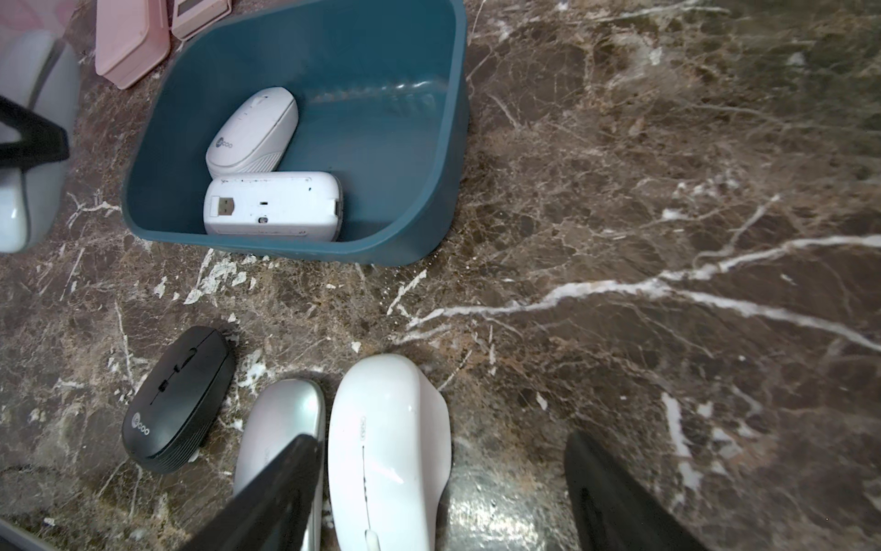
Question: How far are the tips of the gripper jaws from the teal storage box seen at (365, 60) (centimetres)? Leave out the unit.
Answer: 25.4

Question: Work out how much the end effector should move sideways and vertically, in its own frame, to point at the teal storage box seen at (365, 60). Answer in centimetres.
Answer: left by 5.7, up by 12.0

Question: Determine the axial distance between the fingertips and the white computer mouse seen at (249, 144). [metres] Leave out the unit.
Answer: 0.200

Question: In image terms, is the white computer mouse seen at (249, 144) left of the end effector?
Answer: yes

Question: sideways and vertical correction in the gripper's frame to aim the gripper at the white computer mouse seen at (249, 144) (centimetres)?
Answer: left by 15.2, up by 6.6

